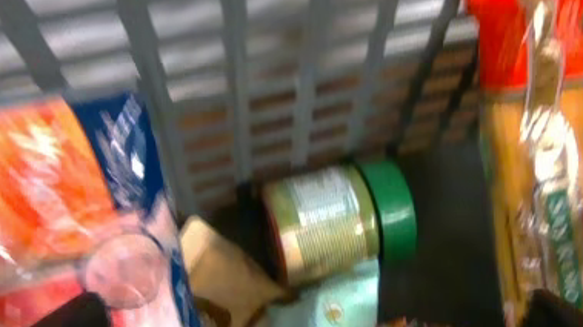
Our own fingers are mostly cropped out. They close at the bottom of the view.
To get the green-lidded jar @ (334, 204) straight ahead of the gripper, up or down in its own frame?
down

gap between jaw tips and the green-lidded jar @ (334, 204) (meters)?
about 0.193 m

